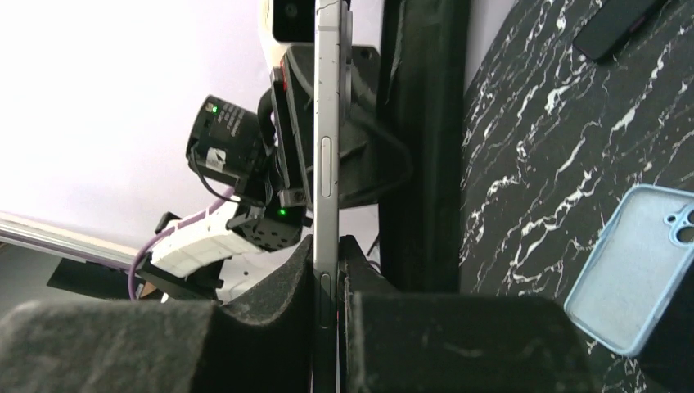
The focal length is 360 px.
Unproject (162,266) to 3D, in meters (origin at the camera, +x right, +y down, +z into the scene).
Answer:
(-0.246, 0.088, 0.469)

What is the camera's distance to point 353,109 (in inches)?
7.20

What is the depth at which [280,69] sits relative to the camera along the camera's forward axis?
0.22 meters

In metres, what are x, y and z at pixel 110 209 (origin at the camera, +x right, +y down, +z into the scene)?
(-0.506, 0.019, 0.749)

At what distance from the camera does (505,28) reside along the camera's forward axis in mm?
685

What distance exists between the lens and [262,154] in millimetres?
292

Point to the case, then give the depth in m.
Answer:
[630,270], 0.326 m

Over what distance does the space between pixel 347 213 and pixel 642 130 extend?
1.880 feet

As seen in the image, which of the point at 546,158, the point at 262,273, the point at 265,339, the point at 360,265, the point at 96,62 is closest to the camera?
the point at 265,339

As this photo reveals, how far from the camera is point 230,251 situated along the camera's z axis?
0.42m

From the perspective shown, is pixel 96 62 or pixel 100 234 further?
pixel 100 234

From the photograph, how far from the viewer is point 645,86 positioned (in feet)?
1.25

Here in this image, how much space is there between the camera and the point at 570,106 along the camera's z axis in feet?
1.53

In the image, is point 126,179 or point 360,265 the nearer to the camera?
point 360,265

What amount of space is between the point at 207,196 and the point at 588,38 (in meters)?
0.72

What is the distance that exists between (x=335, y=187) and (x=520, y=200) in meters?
0.46

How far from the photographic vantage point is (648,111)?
0.37m

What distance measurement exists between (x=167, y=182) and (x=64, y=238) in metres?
0.25
